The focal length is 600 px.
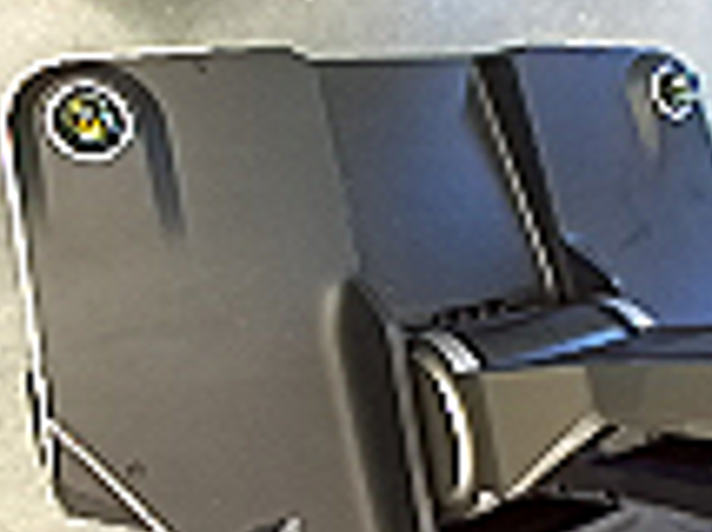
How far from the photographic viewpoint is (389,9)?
84.6cm

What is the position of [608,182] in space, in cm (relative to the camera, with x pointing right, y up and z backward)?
(24.0, 7.9, -56.7)

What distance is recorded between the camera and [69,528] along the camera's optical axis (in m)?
0.665

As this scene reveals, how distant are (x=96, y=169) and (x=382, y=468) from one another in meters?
0.284

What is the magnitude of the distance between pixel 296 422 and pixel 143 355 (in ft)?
0.368

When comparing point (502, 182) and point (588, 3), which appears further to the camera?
point (588, 3)

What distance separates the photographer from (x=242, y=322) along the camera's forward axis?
1.399 ft

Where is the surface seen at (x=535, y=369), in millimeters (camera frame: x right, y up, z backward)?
(101, -58, -334)

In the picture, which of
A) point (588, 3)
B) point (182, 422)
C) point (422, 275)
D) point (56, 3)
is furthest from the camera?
point (588, 3)

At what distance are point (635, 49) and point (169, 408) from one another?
21.71 inches

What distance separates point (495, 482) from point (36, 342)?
302 mm

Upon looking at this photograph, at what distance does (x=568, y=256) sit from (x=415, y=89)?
0.691ft

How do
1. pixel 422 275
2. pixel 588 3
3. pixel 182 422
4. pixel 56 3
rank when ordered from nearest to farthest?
pixel 182 422 → pixel 422 275 → pixel 56 3 → pixel 588 3

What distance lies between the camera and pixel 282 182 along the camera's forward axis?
457 millimetres

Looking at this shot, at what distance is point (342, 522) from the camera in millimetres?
413

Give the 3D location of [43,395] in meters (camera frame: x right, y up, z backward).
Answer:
(-0.197, -0.082, -0.387)

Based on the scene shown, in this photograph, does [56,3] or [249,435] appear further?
[56,3]

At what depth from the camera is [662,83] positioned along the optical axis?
0.592 metres

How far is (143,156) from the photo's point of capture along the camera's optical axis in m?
0.428

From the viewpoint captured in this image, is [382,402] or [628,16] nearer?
[382,402]

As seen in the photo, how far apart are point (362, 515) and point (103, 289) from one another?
0.768 ft

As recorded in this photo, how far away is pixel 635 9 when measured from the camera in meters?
1.003

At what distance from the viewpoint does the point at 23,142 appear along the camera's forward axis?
0.408 metres
